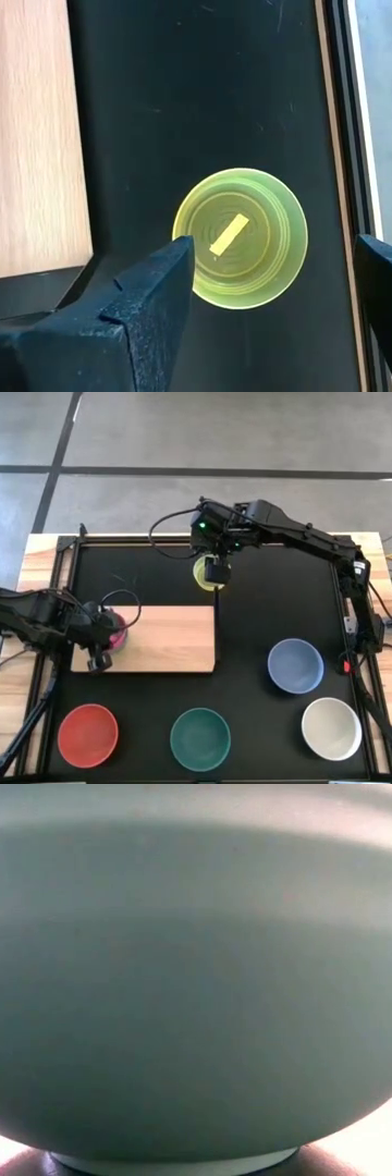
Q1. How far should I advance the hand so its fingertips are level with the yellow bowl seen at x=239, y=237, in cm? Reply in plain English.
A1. Something like 20.8 cm.

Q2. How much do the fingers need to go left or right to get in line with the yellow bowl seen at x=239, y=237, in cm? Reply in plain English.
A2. My estimate is 2.0 cm to the left.

